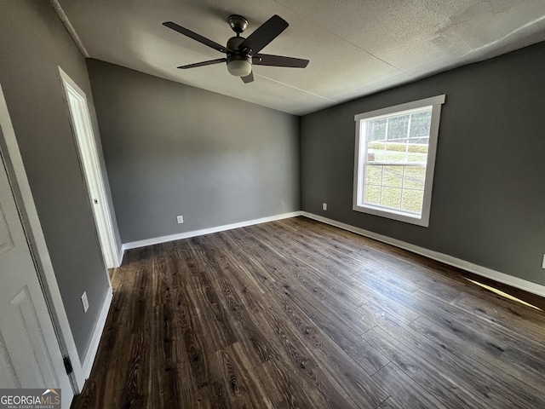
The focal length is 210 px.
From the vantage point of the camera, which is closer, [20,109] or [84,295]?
[20,109]

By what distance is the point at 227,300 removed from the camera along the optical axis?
2014 mm

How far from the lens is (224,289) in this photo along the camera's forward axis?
2191 millimetres

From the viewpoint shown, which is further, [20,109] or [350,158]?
[350,158]

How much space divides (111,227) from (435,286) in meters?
3.83

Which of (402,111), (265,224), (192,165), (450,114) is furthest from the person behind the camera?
(265,224)

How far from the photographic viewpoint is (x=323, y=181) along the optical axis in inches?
167

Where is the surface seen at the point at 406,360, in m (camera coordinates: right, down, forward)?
(0.89, 1.03, 1.37)

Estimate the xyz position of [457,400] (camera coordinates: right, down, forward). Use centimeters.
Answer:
(102, 108, 114)

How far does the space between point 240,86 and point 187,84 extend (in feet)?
2.98

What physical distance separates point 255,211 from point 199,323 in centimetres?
278

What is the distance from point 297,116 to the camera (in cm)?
454

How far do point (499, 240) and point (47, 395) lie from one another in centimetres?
364

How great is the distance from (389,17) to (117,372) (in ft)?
10.3

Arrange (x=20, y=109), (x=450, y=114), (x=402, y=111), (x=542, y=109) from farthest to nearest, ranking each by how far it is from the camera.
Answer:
1. (x=402, y=111)
2. (x=450, y=114)
3. (x=542, y=109)
4. (x=20, y=109)

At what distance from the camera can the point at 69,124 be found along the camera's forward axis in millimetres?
1661

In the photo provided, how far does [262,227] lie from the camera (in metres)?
4.18

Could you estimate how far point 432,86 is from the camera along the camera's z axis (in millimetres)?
2445

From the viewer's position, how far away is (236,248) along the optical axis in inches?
126

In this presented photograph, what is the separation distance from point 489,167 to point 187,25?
326 centimetres

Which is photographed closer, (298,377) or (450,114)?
(298,377)

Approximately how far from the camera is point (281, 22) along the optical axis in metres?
1.28

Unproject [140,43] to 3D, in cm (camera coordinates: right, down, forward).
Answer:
(-145, -177, 227)
